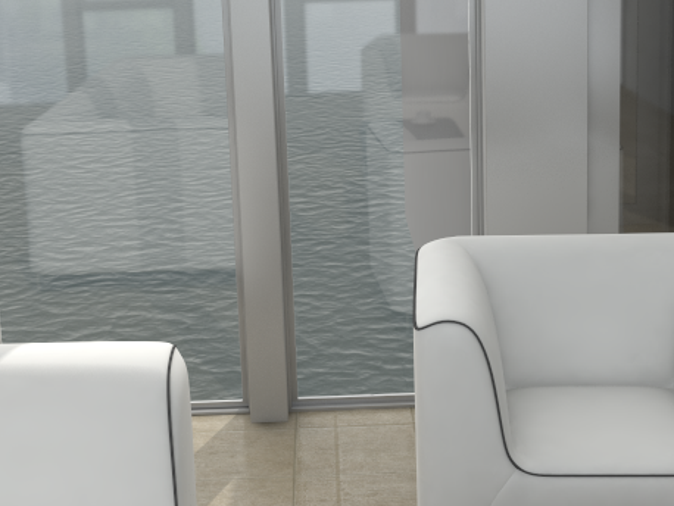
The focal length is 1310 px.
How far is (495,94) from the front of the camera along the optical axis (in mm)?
3774

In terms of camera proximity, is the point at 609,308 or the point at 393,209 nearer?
the point at 609,308

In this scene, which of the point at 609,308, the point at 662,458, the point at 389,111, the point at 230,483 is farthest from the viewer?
the point at 389,111

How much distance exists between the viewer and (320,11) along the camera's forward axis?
3816 mm

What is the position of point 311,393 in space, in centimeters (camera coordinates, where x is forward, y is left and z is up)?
(412, 8, -44)

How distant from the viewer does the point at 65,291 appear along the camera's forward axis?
158 inches

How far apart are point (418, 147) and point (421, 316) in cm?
126

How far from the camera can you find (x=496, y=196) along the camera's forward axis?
12.6ft

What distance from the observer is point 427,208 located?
3.98 metres

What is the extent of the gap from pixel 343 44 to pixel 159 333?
3.48ft

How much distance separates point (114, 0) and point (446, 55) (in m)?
1.00

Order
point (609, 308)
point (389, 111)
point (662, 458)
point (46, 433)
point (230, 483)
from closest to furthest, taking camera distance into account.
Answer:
1. point (46, 433)
2. point (662, 458)
3. point (609, 308)
4. point (230, 483)
5. point (389, 111)

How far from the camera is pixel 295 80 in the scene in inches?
152

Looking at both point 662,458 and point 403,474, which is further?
point 403,474

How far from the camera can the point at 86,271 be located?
158 inches

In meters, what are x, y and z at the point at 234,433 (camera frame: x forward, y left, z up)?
(3.96, 0.31, -0.54)

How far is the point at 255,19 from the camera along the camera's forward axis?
371cm

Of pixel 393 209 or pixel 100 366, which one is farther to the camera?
pixel 393 209

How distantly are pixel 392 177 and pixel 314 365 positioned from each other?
0.65 m

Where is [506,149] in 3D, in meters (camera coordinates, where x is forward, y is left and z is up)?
(3.82, -0.50, 0.30)

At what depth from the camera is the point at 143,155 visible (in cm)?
392

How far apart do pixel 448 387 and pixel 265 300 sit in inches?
51.4

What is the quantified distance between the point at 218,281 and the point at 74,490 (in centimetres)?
161
